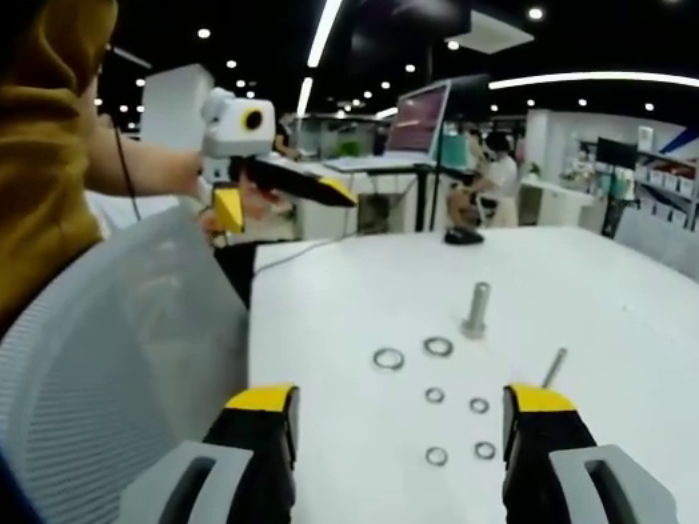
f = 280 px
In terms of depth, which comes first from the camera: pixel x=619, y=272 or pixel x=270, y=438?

pixel x=270, y=438

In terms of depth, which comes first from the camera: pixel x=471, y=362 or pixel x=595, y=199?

pixel x=471, y=362

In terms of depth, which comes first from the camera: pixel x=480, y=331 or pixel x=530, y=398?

pixel x=530, y=398

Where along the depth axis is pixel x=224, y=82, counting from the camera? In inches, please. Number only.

162.4

